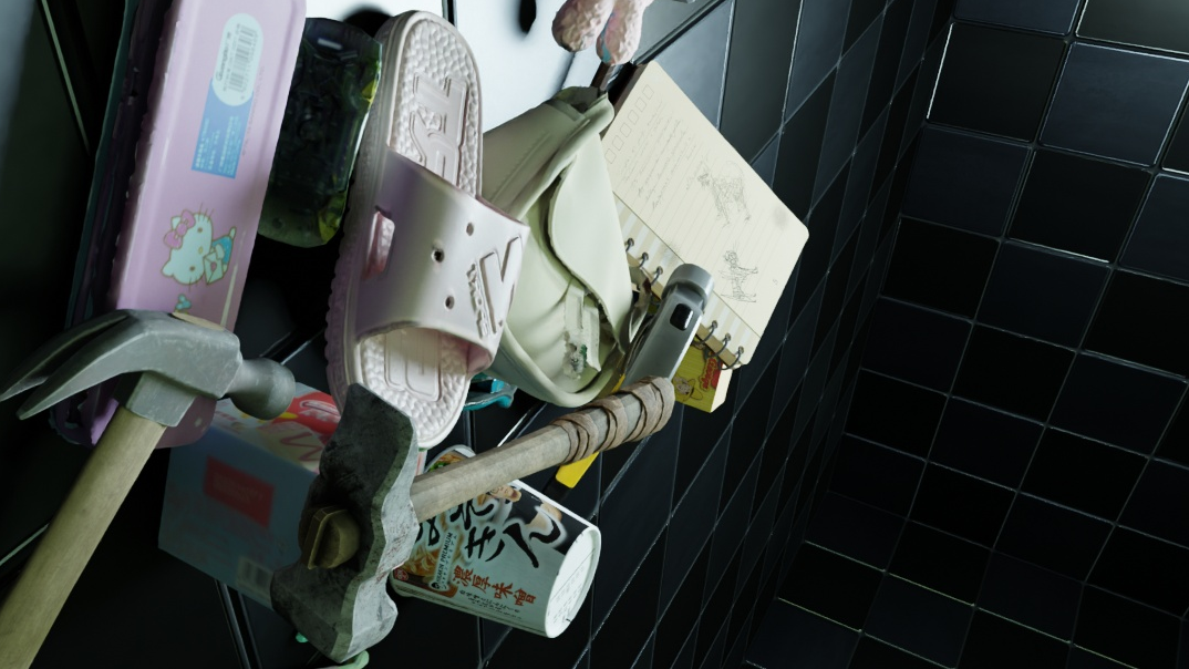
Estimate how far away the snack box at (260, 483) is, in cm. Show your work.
Opposite edges: (302, 385), (239, 593)
Physical size ≈ 11.1 cm
Apparent size = √((302 − 239)² + (593 − 385)²) = 217 px
Focal length ≈ 1020 px
Distance = focal length × physical size / apparent size = 1020 × 11.1 / 217 = 52.2 cm
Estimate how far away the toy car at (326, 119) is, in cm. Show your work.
Opposite edges: (348, 23), (296, 246)
Physical size ≈ 10.8 cm
Apparent size = √((348 − 296)² + (246 − 23)²) = 229 px
Distance = focal length × physical size / apparent size = 1020 × 10.8 / 229 = 48.1 cm
